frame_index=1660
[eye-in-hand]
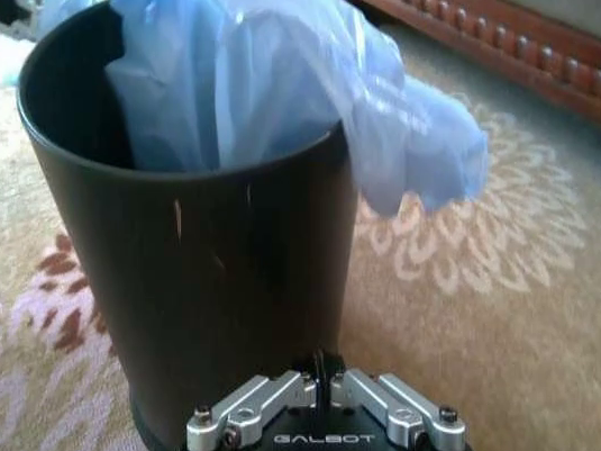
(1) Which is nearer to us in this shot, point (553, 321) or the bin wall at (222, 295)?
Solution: bin wall at (222, 295)
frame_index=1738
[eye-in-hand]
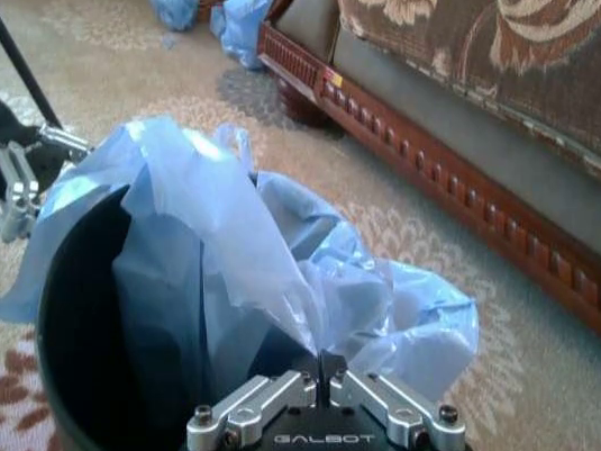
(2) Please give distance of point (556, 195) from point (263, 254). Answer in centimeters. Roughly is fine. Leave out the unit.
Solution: 59
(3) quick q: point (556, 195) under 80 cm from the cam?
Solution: Yes
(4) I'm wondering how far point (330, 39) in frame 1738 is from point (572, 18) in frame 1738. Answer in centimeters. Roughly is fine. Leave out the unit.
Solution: 49
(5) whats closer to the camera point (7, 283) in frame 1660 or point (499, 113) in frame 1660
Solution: point (7, 283) in frame 1660
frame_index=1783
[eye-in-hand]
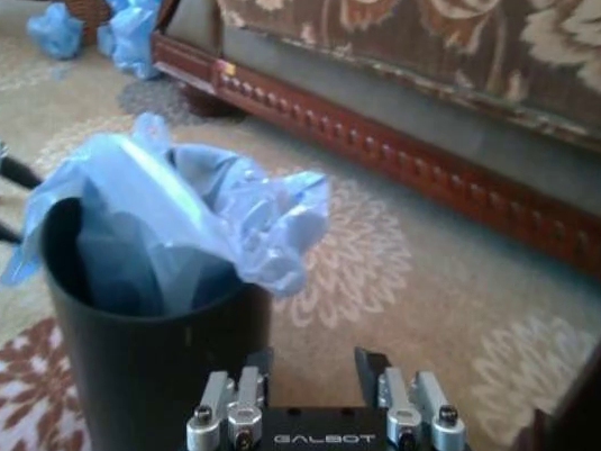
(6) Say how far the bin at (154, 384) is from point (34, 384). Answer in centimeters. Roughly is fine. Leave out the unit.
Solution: 32
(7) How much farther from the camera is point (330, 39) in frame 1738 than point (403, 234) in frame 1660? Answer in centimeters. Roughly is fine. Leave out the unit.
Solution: 34
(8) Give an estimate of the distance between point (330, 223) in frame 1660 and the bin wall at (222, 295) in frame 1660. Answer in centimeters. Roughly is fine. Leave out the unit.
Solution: 7
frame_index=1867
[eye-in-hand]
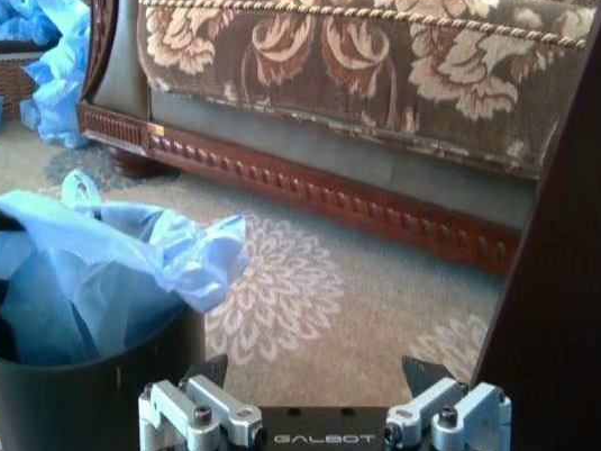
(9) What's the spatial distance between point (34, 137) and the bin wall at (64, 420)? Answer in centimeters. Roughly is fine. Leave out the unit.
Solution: 125
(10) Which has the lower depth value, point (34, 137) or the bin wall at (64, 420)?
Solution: bin wall at (64, 420)
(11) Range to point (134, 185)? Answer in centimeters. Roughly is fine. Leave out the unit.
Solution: 110
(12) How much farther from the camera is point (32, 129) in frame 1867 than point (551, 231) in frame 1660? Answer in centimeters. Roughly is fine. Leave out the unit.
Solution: 75
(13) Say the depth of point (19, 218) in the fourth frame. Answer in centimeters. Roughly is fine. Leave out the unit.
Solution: 34
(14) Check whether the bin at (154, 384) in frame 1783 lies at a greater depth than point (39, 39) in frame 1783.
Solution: No
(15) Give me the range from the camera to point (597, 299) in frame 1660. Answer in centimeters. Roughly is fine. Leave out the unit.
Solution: 48
